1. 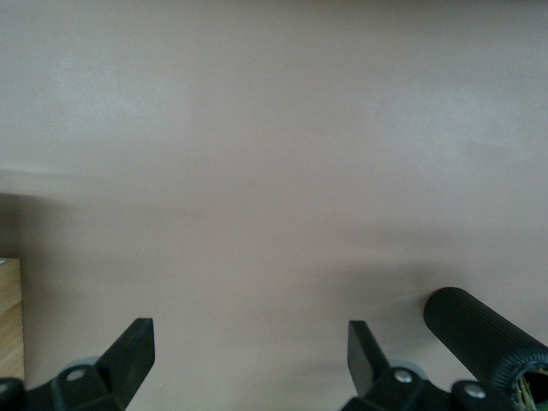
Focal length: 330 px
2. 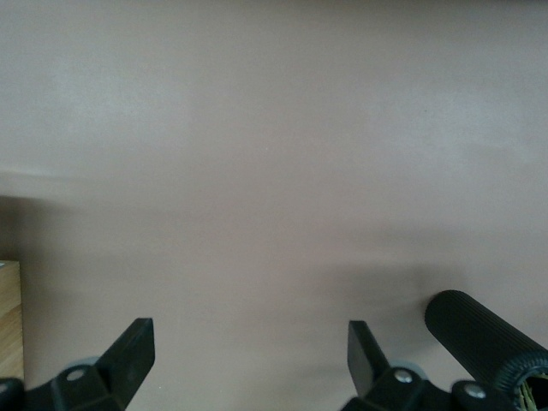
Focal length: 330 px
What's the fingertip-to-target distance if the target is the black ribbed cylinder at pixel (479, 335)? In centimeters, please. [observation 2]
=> 43.5 cm.
